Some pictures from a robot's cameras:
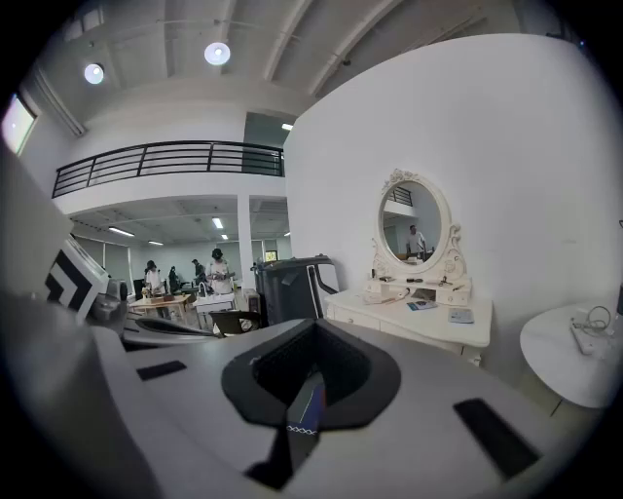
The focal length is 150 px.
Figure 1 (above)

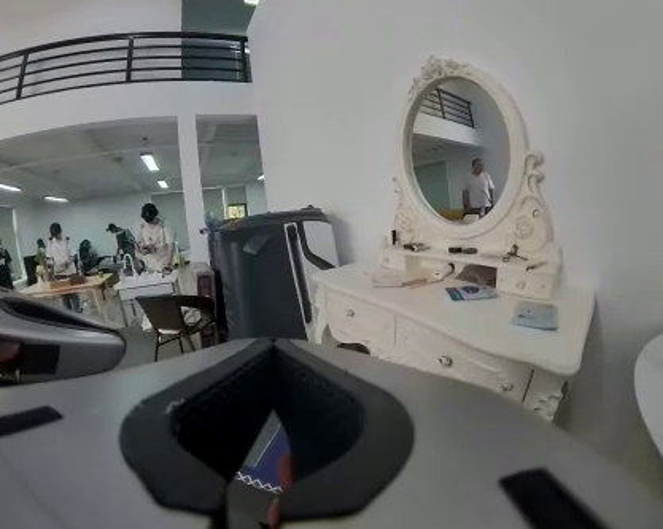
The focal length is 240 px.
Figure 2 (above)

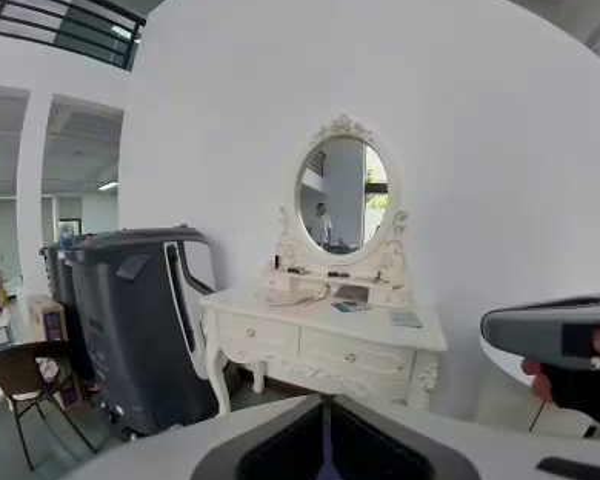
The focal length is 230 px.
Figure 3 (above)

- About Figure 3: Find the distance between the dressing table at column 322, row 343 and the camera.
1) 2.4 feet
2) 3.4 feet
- 1
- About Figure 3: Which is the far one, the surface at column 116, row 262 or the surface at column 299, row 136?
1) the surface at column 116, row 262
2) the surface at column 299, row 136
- 2
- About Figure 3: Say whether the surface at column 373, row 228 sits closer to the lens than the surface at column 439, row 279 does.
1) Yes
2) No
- 2
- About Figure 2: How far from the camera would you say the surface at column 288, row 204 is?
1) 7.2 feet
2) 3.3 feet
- 1
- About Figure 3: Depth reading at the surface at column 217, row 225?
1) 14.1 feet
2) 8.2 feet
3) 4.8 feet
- 3
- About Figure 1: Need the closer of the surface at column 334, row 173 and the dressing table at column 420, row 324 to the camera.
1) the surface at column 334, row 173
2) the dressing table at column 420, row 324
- 2
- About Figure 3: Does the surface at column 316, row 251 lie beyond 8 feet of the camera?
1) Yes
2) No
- 2
